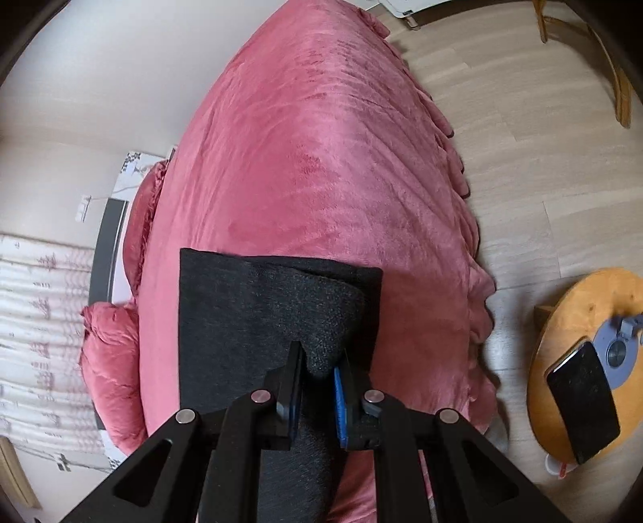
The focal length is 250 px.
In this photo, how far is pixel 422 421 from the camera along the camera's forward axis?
0.066 m

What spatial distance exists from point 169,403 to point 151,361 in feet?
0.917

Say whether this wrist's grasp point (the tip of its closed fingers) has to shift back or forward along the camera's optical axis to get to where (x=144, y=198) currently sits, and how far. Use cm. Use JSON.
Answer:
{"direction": "forward", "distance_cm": 87.5}

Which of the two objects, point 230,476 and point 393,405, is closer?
point 230,476

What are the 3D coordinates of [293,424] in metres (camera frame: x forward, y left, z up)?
(0.070, 0.008, -0.048)

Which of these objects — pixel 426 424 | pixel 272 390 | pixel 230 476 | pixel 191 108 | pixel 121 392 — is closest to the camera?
pixel 230 476

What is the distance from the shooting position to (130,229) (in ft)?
3.510

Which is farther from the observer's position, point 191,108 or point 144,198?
point 191,108

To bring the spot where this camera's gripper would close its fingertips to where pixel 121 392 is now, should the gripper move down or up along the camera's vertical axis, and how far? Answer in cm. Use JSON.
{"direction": "down", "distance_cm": 54.7}

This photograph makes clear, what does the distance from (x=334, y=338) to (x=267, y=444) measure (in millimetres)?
55

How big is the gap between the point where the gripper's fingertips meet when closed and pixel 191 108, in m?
2.016

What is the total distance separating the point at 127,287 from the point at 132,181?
3.117 ft

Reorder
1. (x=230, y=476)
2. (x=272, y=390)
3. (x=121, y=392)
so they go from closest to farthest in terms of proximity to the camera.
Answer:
(x=230, y=476) → (x=272, y=390) → (x=121, y=392)

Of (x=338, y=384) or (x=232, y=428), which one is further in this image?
(x=338, y=384)

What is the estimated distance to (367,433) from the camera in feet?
0.211

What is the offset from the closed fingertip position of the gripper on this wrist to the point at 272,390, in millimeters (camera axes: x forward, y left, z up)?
(-44, 18, -6)

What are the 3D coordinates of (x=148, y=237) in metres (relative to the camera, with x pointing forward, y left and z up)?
(1.076, 0.894, 0.212)

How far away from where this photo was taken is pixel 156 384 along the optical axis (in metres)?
0.518

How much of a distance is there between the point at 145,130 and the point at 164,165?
94.7 cm

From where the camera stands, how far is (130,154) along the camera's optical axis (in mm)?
1579

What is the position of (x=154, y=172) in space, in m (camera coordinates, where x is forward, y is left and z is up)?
(1.058, 0.896, 0.581)

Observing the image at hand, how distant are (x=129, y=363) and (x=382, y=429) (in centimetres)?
133.7

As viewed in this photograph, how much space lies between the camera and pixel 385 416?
0.067 metres

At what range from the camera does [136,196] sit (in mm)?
1054

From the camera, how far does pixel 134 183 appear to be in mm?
1611

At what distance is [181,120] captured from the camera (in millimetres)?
1443

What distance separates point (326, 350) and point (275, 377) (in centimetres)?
2.6
